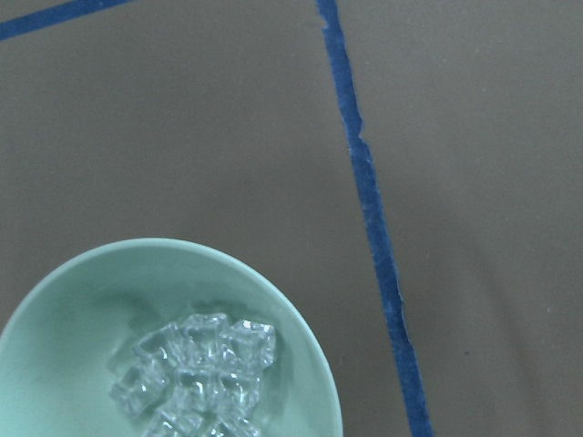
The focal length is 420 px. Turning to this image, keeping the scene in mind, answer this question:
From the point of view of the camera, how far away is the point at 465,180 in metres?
0.20

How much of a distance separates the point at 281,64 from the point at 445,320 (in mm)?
145

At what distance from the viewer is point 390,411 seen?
0.19 m

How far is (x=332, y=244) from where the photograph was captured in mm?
201

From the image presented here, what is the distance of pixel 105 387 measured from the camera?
0.635ft

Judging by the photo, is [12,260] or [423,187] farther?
[12,260]

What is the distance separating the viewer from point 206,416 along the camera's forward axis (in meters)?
0.19

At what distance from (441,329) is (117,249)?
5.65 inches

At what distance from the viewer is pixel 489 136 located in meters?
0.19

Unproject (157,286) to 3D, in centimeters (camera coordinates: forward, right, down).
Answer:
(18.8, -6.0, 3.1)

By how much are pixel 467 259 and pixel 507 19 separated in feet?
0.37

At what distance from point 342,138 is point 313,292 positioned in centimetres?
7.5

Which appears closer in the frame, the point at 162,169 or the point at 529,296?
the point at 529,296

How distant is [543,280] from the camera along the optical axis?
0.19m

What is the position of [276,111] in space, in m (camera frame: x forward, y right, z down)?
(0.208, -0.008, -0.052)

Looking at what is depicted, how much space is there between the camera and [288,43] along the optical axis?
208 mm

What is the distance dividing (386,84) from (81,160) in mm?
160

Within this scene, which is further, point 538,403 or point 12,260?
point 12,260

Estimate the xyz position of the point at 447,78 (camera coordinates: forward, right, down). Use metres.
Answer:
(0.198, 0.073, -0.065)

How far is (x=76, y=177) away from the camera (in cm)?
22.0

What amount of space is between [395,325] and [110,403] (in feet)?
0.45
